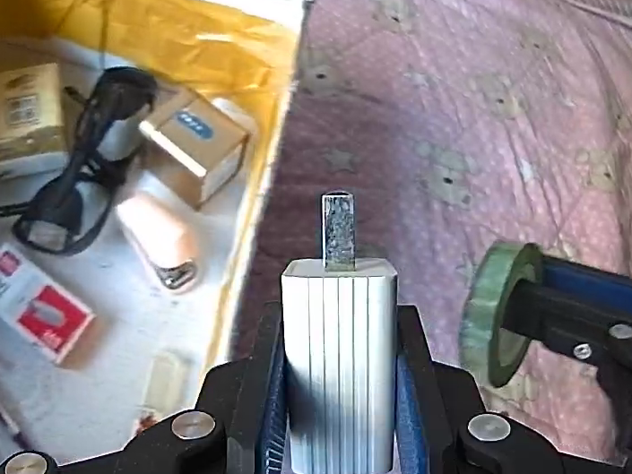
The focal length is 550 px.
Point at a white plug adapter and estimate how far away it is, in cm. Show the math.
Position in the image: (341, 373)
Edge pixels: (282, 334), (397, 334)
Apparent size = 397 - 282 = 115 px
Physical size ≈ 2.1 cm
Distance = focal length · physical size / apparent size = 550 · 2.1 / 115 = 10.0 cm
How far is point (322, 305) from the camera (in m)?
0.099
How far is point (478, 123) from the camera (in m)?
0.476
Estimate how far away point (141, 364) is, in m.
0.279
